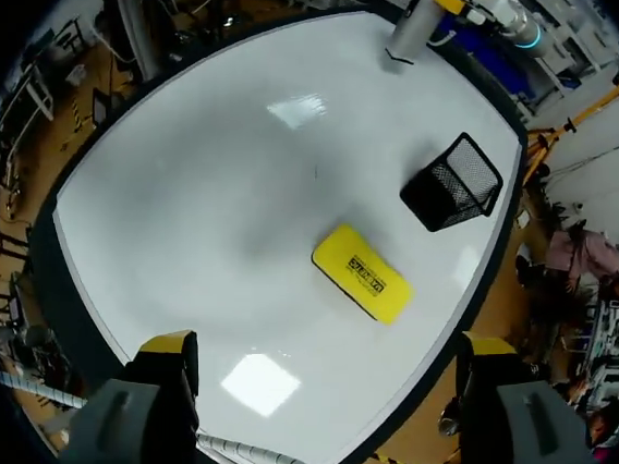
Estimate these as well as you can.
(1) Tell me if the eraser would slide into a 3 centimeters opening without touching the sides. Write 1 for yes and 0 for no.
Solution: 0
(2) Tell me how far it is between the holder at (451, 183) and the eraser at (362, 275).
Solution: Around 13.1 centimeters.
